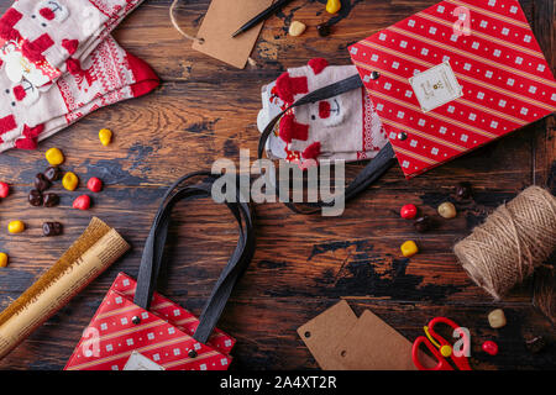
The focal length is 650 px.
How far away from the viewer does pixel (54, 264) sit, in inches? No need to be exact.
31
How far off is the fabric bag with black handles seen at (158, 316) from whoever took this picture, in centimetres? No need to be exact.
77
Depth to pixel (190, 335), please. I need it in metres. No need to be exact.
0.78
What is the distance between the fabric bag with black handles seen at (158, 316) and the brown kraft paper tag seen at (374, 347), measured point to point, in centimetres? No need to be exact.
26
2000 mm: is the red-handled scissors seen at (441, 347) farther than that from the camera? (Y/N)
N.
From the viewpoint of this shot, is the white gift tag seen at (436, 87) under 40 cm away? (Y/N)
N.
